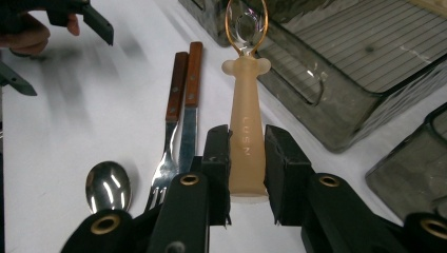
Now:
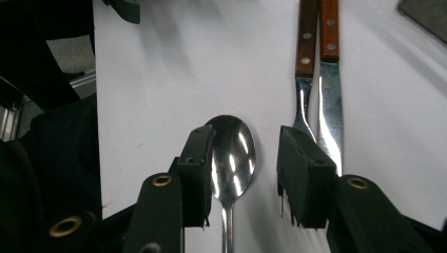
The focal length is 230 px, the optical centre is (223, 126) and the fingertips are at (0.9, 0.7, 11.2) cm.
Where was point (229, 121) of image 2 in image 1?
[110, 165]
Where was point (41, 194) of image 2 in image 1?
out of view
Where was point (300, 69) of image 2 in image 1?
[168, 116]
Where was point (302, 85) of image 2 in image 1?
[170, 128]
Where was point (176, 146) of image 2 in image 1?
[73, 191]
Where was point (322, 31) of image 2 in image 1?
[187, 84]
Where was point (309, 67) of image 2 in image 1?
[174, 115]
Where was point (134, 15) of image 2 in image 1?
[29, 90]
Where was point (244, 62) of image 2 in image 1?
[131, 113]
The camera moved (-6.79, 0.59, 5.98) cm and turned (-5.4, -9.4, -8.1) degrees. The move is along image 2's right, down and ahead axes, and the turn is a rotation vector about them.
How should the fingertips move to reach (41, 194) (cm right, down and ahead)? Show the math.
Match in image 1: out of view, so can't triangulate
Depth by eye ≈ 23.3 cm
Right of the camera ≈ -18.6 cm
Down from the camera ≈ 7.0 cm
Offset = (right, down, depth) - fingertips = (-18.6, 7.0, 23.3) - (0.9, 0.7, 11.2) = (-19.5, 6.3, 12.1) cm
Between the fingers? no
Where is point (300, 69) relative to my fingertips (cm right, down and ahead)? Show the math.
Match in image 1: (168, 116)
Lens distortion: small
Without the rotation = (168, 116) rotated by (5.4, 9.4, 8.1) degrees = (210, 90)
Shift in x = 210 - 300 = -90 px
Pixels from centre = 210 - 223 = -13 px
Depth = (focal length · move right - pixels from centre · move ahead) / shift = (230 · (-6.79) - (-13) · 5.98) / (-90) = (-1561.7 - (-77.74)) / (-90) = -1483.96 / (-90) = 16.5 cm
Right of the camera = (x - centre x) · depth / focal length = (300 - 223) · 16.5 / 230 = 5.5 cm
Down from the camera = (y - centre y) · depth / focal length = (69 - 126) · 16.5 / 230 = -4.1 cm
Offset = (right, down, depth) - fingertips = (5.5, -4.1, 16.5) - (0.9, 0.7, 11.2) = (4.6, -4.8, 5.3) cm
Between the fingers? no
